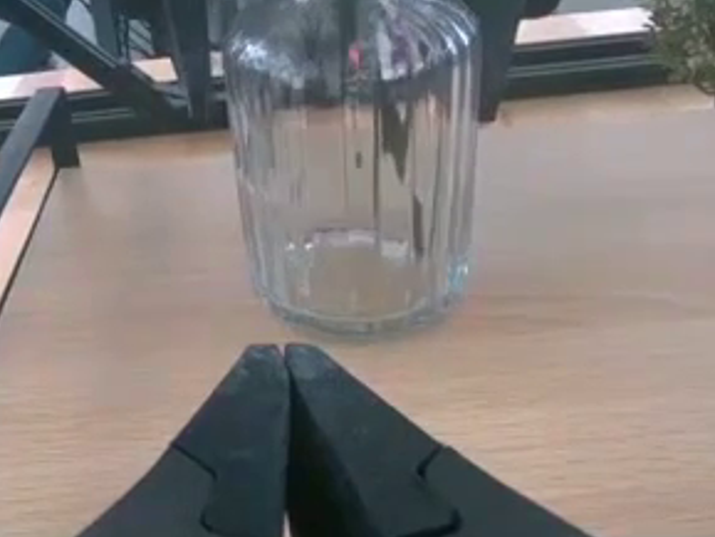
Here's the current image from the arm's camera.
Looking at this photo, what's the depth of pixel (x=392, y=209), in centimetres? Leave out the unit.
19.7
Pixel (x=218, y=285) is how far from the camera, in centimetres? Leave out the unit.
22.5
farther from camera: pixel (x=194, y=127) than pixel (x=649, y=261)? Write 1 for yes and 0 for no.
1
How far apart are pixel (x=218, y=285) and pixel (x=513, y=392) in real space, point to point, in centimetres? Leave out the unit.
8.4
Of pixel (x=8, y=486) and pixel (x=439, y=372), which sits deeper in the scene?
pixel (x=439, y=372)
Along the viewing direction, how far away is pixel (x=513, y=392), in centimetres? Leave out the unit.
19.1
Measure how far pixel (x=392, y=209) and pixel (x=439, y=372) are from each other. Report lengths in centimetres. Leave out the unit.
4.0
